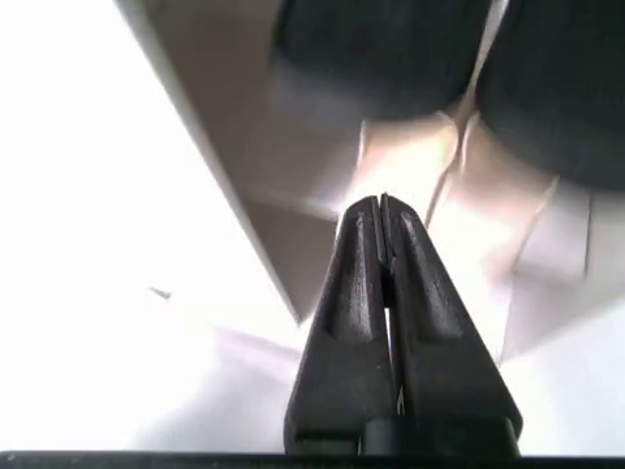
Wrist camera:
I want to know how far pixel column 347, row 26 is from the camera. Tell me briefly. Answer: 18.3 centimetres.
I want to know how far pixel column 305, row 20 is from the camera. Tell me briefly. Answer: 18.6 centimetres.
I want to know how far pixel column 336, row 54 is from the camera. Tell me briefly. Answer: 18.4 centimetres.
I want to know how far pixel column 248, row 347 is from the camera. Tell me briefly. Answer: 71.6 centimetres.
